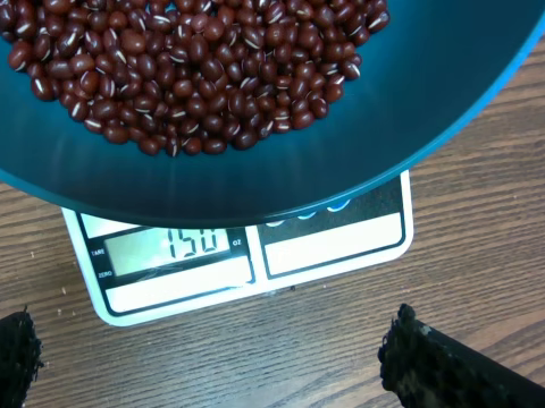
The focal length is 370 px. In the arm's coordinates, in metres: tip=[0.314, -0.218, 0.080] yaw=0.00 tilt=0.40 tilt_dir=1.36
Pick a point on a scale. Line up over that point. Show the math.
Scale: at (332, 231)
Going straight down, the gripper lands at: (203, 269)
Gap right in the image ≈ 0.059 m
Gap up in the image ≈ 0.018 m
Image right, in the arm's axes = (cos(yaw), sin(yaw)) = (cos(0.00), sin(0.00)) = (1.000, 0.000)
Image up, in the arm's axes = (-sin(yaw), cos(yaw)) = (0.000, 1.000)
Move = gap right × image right + gap up × image up = 0.059 × (1.000, 0.000) + 0.018 × (0.000, 1.000) = (0.059, 0.018) m
Goal = tip + move = (0.314, -0.218) + (0.059, 0.018) = (0.373, -0.200) m
Length of the move = √(0.059² + 0.018²) = 0.062 m
Lined up before moving (within 0.02 m)? 0.062 ≥ 0.02, so no
